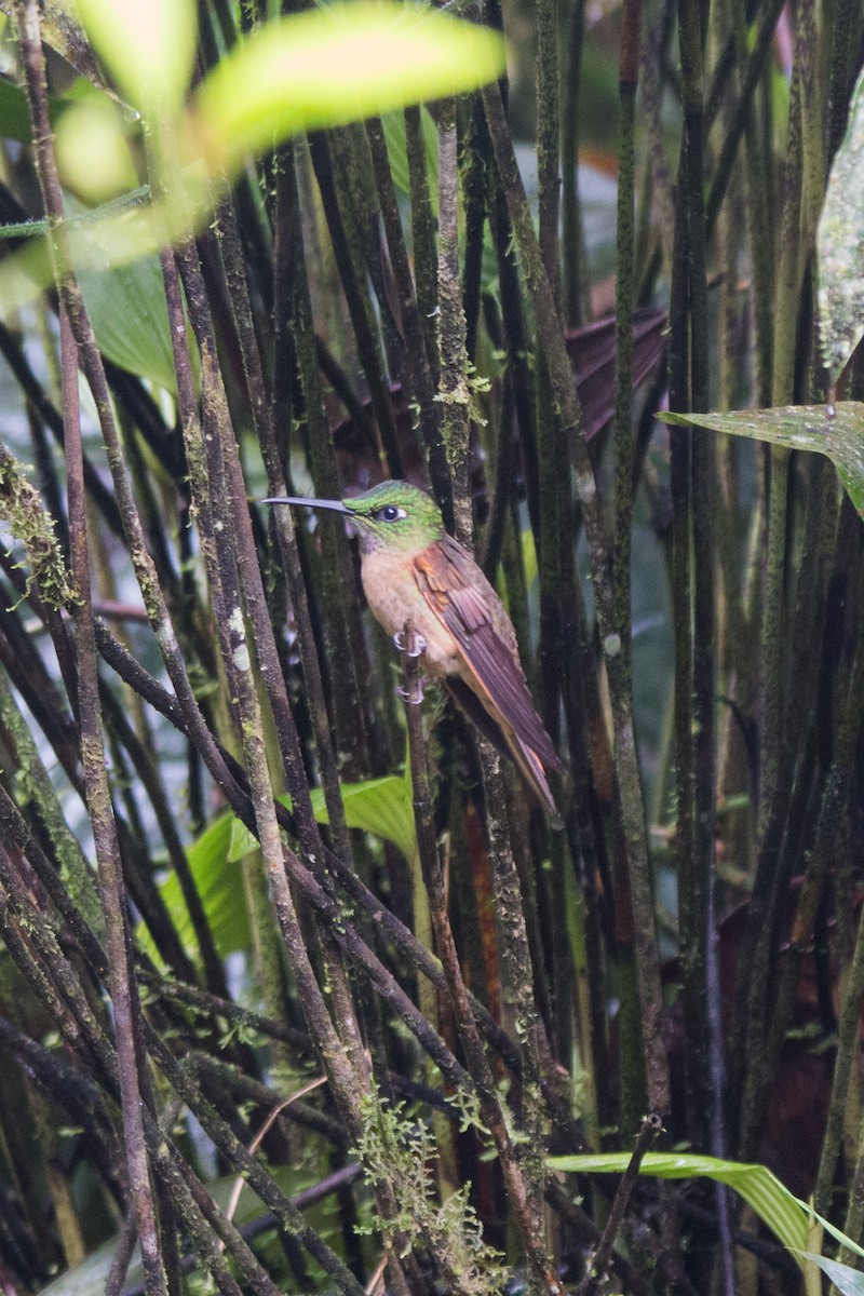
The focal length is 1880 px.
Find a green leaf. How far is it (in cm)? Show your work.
Pixel: (719, 1171)
Opposite edges: (551, 1158), (807, 1212)
Apparent span = sqrt((807 - 551)^2 + (1212 - 1158)^2) = 262 px
Physical span ≈ 6.0 cm
Distance from the camera = focal length * physical span / apparent span = 1880 * 6.0 / 262 = 43.1 cm
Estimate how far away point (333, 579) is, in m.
0.50
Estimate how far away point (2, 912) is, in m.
0.41
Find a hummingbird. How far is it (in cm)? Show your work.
Pixel: (446, 618)
Opposite edges: (363, 494), (557, 821)
Apparent span = sqrt((557 - 363)^2 + (821 - 494)^2) = 380 px
Physical span ≈ 10.6 cm
Distance from the camera = focal length * physical span / apparent span = 1880 * 10.6 / 380 = 52.4 cm
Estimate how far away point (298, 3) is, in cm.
45.4
